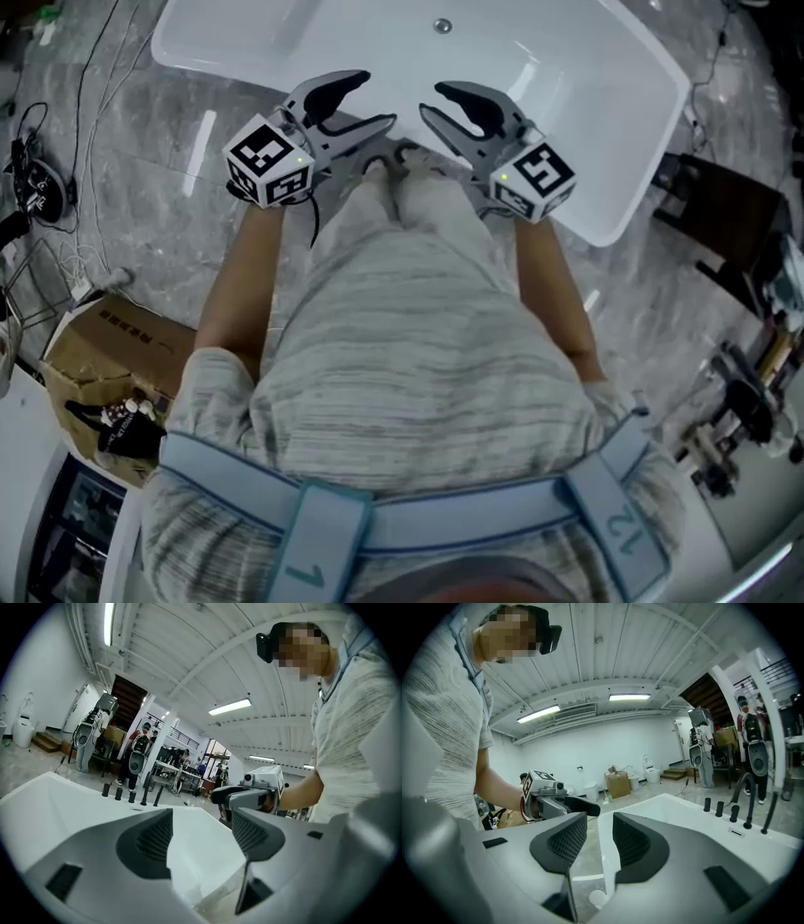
farther from lens, the toilet located at (653, 771) or the surface at (582, 698) - The toilet located at (653, 771)
the surface at (644, 791) depth - 2.5 metres
which farther the surface at (604, 754) vs the surface at (546, 793) - The surface at (604, 754)
